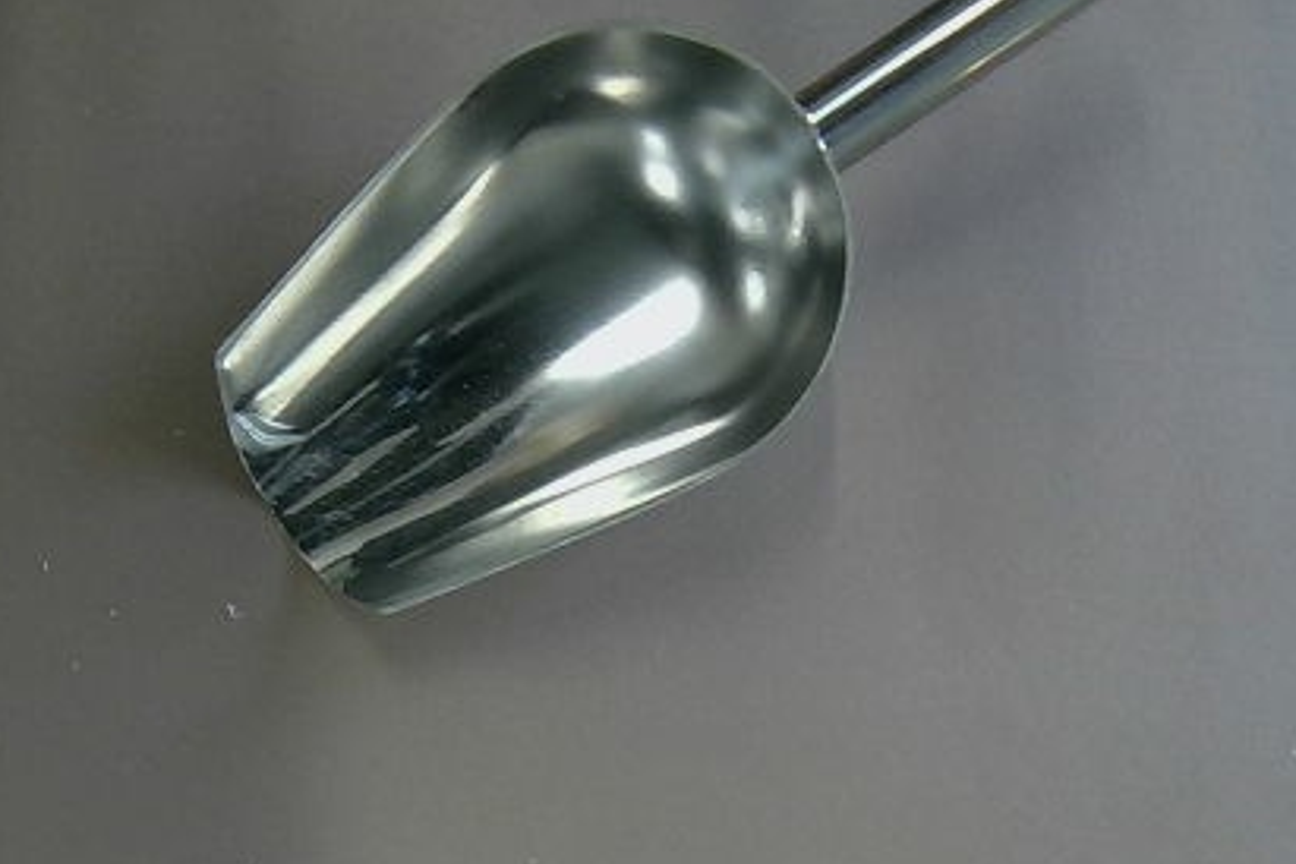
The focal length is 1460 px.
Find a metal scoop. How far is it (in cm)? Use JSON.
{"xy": [540, 304], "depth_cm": 32.0}
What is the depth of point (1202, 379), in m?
0.35
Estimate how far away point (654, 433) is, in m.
0.32
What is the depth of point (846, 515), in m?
0.35
